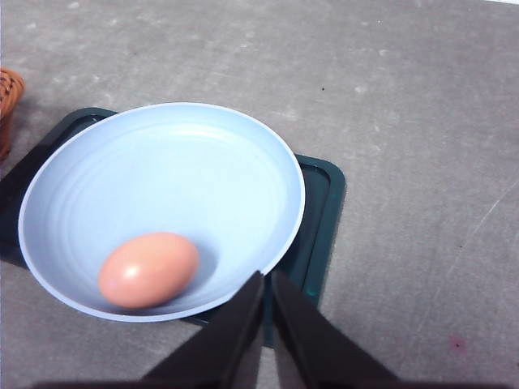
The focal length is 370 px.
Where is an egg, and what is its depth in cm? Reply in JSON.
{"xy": [154, 265], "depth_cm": 21.1}
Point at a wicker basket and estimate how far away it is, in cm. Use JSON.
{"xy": [11, 81], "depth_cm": 29.3}
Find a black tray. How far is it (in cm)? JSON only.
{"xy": [305, 261], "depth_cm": 26.2}
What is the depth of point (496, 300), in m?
0.250
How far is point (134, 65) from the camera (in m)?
0.413
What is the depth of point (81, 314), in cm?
23.7
